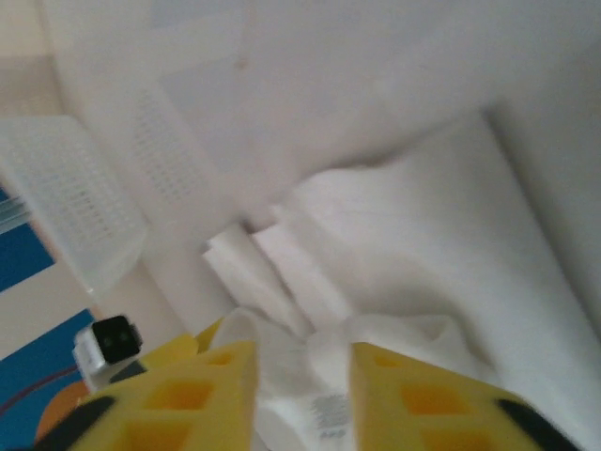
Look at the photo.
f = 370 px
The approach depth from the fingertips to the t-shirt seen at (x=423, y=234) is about 5.3 cm.
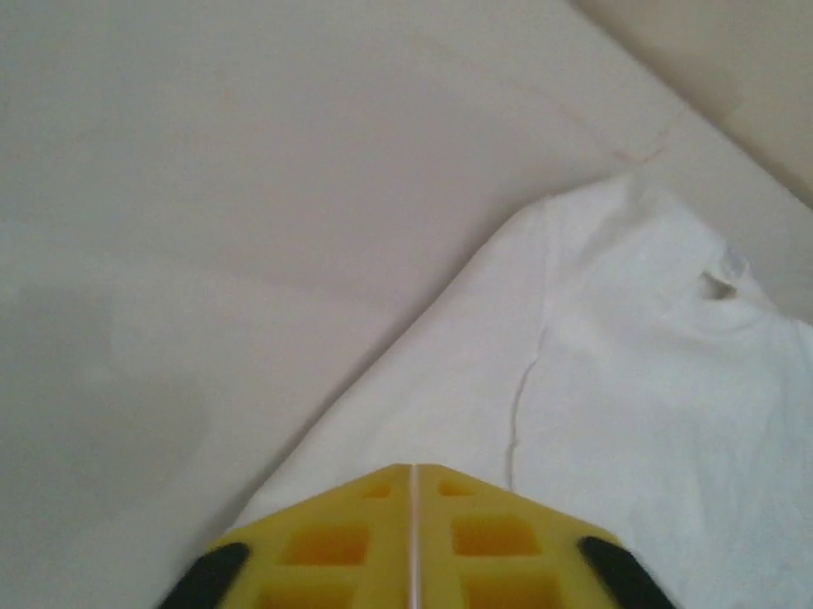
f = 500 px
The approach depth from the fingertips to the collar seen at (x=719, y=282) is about 25.8 cm.
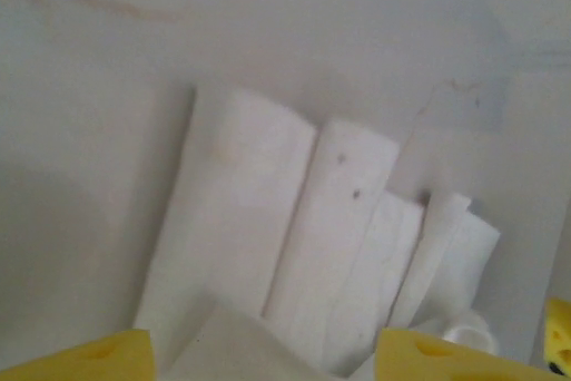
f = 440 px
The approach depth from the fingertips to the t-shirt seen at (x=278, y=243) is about 6.1 cm.
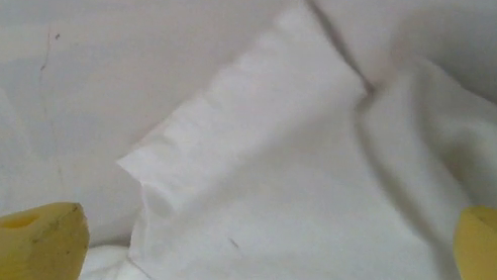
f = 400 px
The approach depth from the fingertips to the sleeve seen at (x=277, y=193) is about 7.3 cm.
